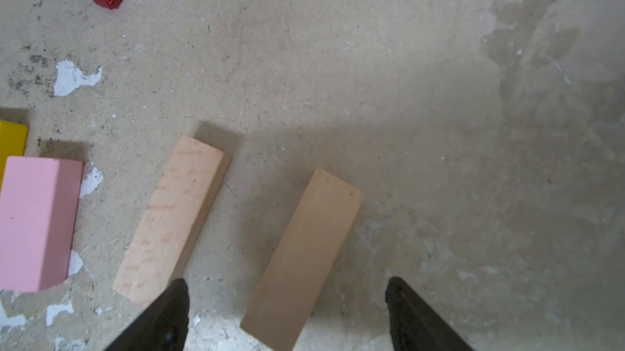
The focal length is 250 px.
To set a sponge in the opposite half of the image from the pink block located at (x=34, y=222), should the robot put it in the left or right half? right
If the pink block located at (x=34, y=222) were knocked straight sideways toward the farther of the photo's left and right edges, which edge would it head for, right or left? right
